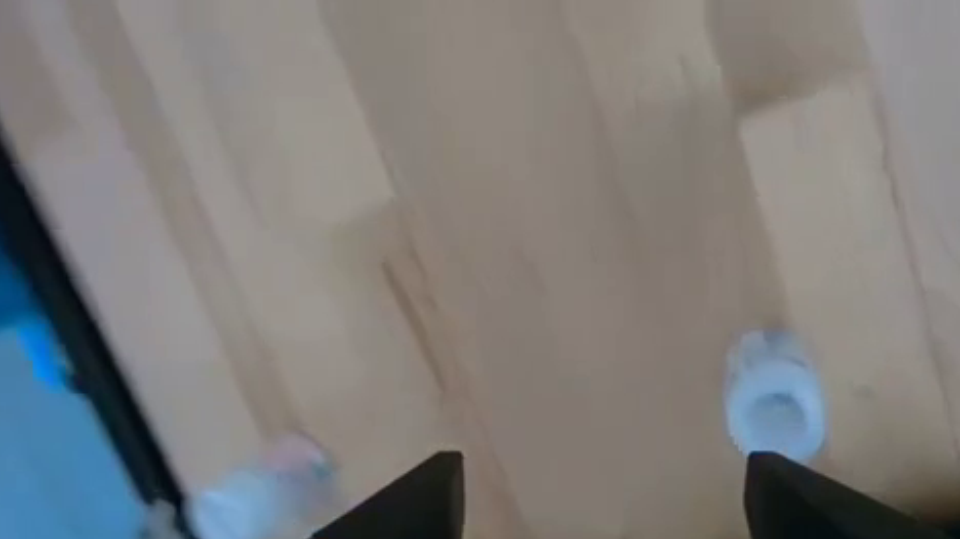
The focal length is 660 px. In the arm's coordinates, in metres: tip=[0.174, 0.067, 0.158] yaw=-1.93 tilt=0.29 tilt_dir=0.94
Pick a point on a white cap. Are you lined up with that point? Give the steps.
White cap: pixel (774, 390)
Spot straight below the gripper: (698, 291)
Gap right in the image ≈ 0.030 m
Gap up in the image ≈ -0.020 m
Image right, in the arm's axes = (cos(yaw), sin(yaw)) = (cos(-1.93), sin(-1.93)) = (-0.352, -0.936)
Image up, in the arm's axes = (-sin(yaw), cos(yaw)) = (0.936, -0.352)
Move = gap right * image right + gap up * image up = 0.030 * (-0.352, -0.936) + (-0.020) * (0.936, -0.352) = (-0.029, -0.021) m
Target = tip + move = (0.174, 0.067) + (-0.029, -0.021) = (0.145, 0.046) m
Distance to move = sqrt((-0.029)^2 + (-0.021)^2) = 0.036 m
Lined up (within 0.02 m)? 0.036 >= 0.02, so no
